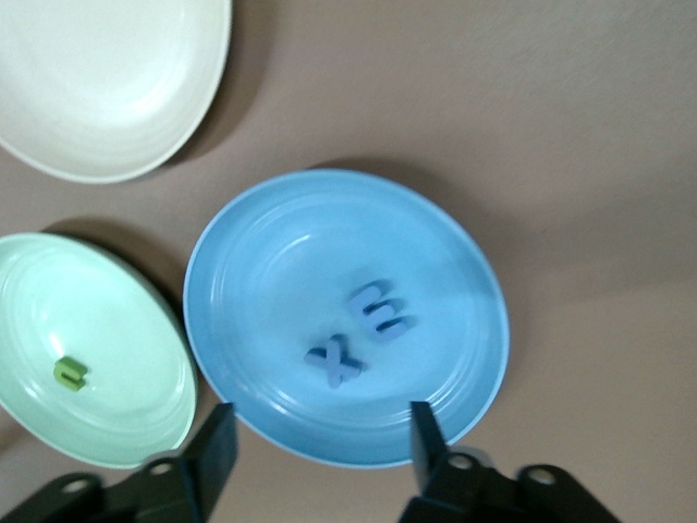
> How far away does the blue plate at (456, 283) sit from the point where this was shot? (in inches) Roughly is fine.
Roughly 10 in from the viewpoint.
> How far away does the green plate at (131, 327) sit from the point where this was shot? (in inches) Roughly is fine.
Roughly 13 in from the viewpoint.
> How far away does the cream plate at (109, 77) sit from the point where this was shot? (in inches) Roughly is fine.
Roughly 10 in from the viewpoint.
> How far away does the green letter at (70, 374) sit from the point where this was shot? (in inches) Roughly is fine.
Roughly 14 in from the viewpoint.
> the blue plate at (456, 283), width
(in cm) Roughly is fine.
Close to 20 cm.
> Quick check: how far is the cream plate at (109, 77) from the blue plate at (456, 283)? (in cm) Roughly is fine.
~24 cm
